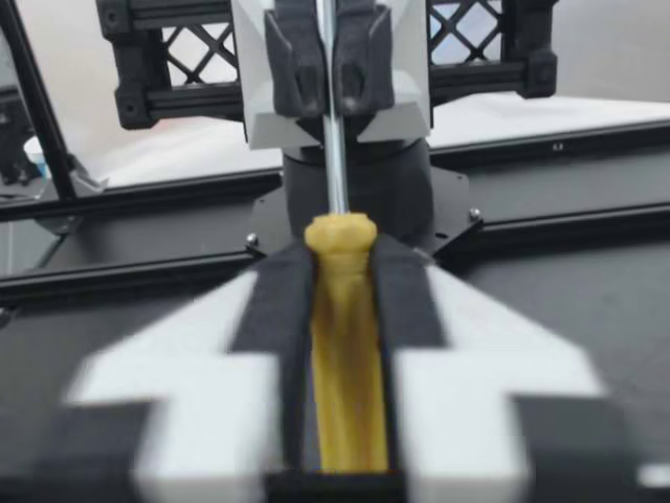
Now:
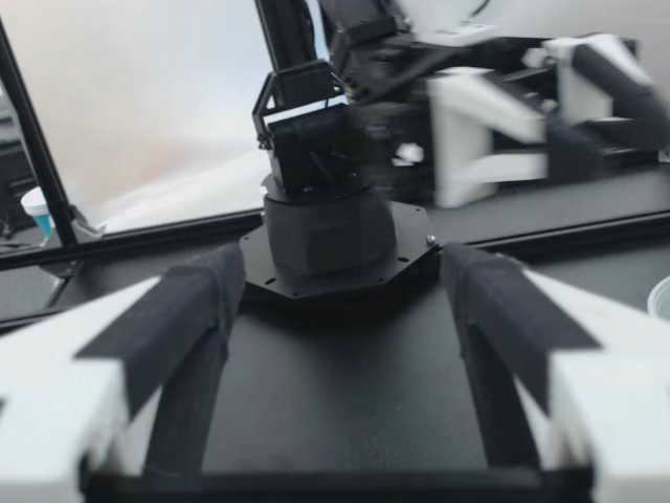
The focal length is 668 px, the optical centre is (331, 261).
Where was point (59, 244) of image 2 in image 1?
[56, 197]
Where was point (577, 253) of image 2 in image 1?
[644, 237]
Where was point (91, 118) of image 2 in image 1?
[95, 58]
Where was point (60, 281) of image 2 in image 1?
[55, 237]
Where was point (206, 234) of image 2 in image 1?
[219, 193]
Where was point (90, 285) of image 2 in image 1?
[91, 244]
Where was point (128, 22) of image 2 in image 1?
out of view
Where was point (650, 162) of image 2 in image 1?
out of view
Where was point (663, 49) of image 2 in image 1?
out of view
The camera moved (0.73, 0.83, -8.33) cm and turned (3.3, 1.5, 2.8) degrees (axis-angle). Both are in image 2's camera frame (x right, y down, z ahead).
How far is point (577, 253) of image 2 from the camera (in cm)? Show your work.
Same point in image 1: (644, 237)
Lens distortion: small
With the camera's turn undone = (644, 237) rotated by (-3.3, -1.5, -2.8) degrees = (622, 261)
Disparity in x = 622 − 577 = 45 px
Pixels from centre = 622 − 331 = 291 px
Depth = (focal length × move right − pixels from centre × move ahead) / disparity = (668 × 0.73 − 291 × (-8.33)) / 45 = (487.64 − (-2424.03)) / 45 = 2911.67 / 45 = 64.7 cm
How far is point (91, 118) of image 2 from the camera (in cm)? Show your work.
Same point in image 1: (95, 58)
Lens distortion: small
With the camera's turn undone = (95, 58) rotated by (-3.3, -1.5, -2.8) degrees = (70, 110)
Disparity in x = 70 − 91 = -21 px
Pixels from centre = 70 − 331 = -261 px
Depth = (focal length × move right − pixels from centre × move ahead) / disparity = (668 × 0.73 − (-261) × (-8.33)) / (-21) = (487.64 − 2174.13) / (-21) = -1686.49 / (-21) = 80.3 cm
